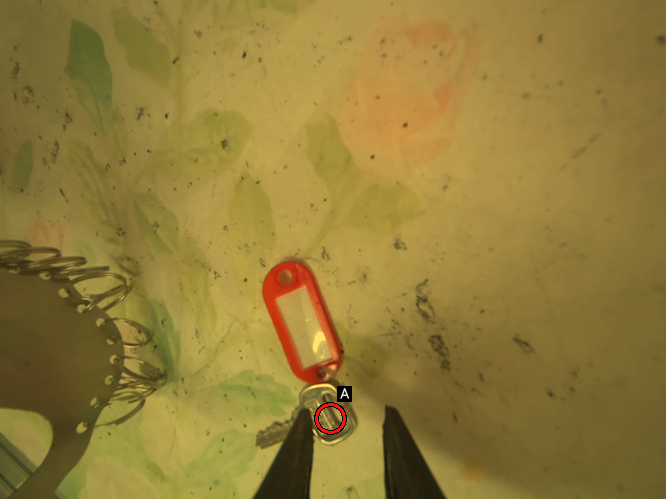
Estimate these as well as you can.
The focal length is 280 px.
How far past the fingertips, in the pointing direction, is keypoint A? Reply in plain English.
Depth-wise, along the approach, keypoint A lies in front of the fingers by 0.7 inches.
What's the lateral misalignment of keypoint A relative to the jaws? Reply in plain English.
Relative to the jaws, the side-to-side position of keypoint A is 0.2 inches left.
